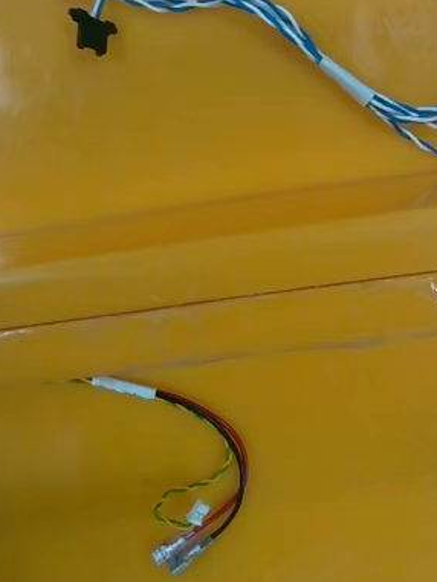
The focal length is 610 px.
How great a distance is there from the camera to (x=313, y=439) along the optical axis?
224mm

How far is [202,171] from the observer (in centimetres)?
20.7

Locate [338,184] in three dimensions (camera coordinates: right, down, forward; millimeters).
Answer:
(40, -35, 203)

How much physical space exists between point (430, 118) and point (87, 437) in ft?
0.545

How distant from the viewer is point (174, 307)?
0.503ft

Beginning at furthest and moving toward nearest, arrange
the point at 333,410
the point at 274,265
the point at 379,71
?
the point at 333,410, the point at 379,71, the point at 274,265

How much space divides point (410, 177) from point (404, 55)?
0.122 ft

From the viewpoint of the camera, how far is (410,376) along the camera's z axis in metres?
0.215

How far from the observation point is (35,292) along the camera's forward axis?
15.6 cm

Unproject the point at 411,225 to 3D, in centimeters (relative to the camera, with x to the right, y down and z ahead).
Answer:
(4.6, -1.5, 14.4)

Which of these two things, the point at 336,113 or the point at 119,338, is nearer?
the point at 119,338

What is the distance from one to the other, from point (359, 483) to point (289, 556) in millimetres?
43

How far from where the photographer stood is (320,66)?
0.194 metres

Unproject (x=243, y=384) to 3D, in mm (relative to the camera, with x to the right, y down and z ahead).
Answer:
(9, 35, 222)

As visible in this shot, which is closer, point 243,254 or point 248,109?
point 243,254

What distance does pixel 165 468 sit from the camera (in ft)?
0.760

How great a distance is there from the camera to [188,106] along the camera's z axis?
203 mm

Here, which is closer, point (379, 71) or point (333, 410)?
point (379, 71)

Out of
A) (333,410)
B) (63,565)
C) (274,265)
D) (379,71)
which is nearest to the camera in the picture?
(274,265)

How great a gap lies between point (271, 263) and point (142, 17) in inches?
3.93

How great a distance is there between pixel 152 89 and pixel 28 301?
0.086 meters

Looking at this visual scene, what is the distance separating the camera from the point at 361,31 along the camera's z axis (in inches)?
7.61

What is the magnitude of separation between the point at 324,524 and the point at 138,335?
0.418 ft
